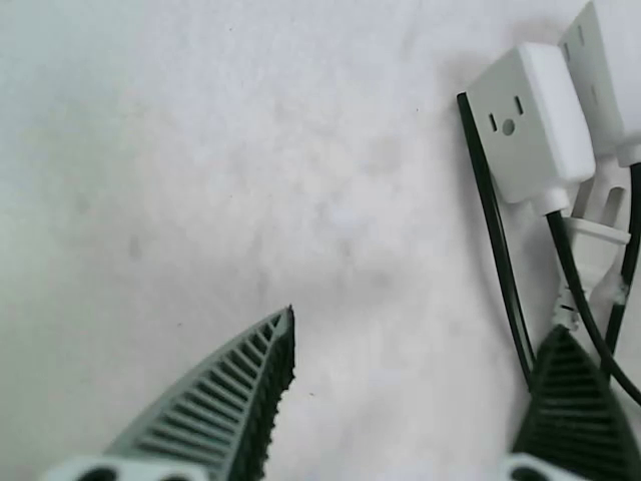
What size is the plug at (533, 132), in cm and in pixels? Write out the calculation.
Actual size: about 5.1 cm
Endpoints: (507, 52), (559, 210)
Size in the image = sqrt((559 - 507)^2 + (210 - 52)^2) = 166 px
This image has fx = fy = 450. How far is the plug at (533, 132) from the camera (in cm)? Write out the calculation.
Depth = focal length * actual size / size in the image = 450 * 5.1 / 166 = 13.8 cm
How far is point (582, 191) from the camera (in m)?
0.150
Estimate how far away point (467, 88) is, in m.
0.156
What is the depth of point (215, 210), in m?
0.161
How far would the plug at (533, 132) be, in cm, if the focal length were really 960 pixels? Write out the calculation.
Depth = focal length * actual size / size in the image = 960 * 5.1 / 166 = 29.5 cm
